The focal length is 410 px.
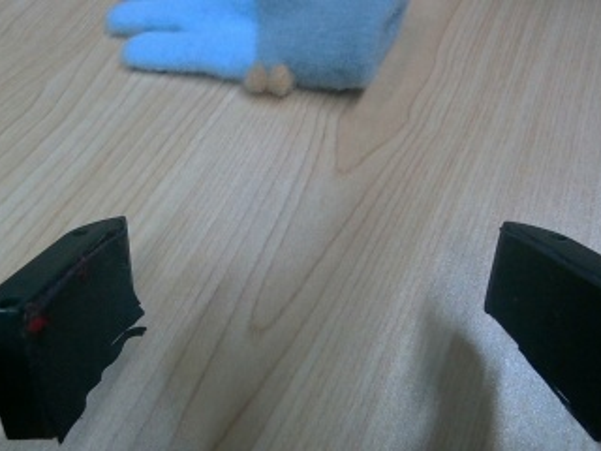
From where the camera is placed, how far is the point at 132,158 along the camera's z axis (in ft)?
0.467

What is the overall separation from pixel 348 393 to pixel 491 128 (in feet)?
0.332

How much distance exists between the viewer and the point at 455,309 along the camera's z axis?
0.112m

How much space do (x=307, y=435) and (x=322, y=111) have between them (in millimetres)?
106

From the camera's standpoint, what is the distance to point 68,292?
0.221ft

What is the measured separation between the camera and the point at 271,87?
15.3 cm

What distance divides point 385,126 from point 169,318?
0.096 meters

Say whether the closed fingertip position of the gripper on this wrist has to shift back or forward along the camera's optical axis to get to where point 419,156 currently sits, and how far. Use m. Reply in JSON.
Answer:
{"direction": "forward", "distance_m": 0.025}

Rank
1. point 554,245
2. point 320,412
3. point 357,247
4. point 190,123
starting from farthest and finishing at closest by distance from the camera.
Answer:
1. point 190,123
2. point 357,247
3. point 320,412
4. point 554,245

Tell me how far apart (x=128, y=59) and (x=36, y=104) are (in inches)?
1.64

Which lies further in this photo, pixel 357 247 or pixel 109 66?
pixel 109 66

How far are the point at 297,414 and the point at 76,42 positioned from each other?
0.602 feet

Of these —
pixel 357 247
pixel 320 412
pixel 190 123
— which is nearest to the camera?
pixel 320 412

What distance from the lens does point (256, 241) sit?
0.124 m

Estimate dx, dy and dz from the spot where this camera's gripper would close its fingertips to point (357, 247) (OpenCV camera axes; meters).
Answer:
(0.015, -0.001, 0.008)

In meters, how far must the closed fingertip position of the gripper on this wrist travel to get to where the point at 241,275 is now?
0.021

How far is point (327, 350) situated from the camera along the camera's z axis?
0.351 feet

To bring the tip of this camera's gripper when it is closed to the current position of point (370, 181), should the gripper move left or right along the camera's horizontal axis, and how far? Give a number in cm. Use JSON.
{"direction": "right", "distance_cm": 2.1}

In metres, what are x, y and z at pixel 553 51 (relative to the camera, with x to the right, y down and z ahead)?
(0.097, -0.067, 0.163)

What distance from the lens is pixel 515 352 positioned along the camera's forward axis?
106mm

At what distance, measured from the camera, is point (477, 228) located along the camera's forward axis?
0.125 m

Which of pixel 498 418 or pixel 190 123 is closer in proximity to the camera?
pixel 498 418

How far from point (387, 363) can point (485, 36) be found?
0.139m

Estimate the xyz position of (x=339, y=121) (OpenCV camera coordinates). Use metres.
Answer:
(0.014, -0.038, 0.148)

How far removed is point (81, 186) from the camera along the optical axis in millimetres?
137

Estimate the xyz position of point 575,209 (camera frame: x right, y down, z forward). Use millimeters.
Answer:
(82, -5, 127)

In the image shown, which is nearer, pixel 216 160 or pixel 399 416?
pixel 399 416
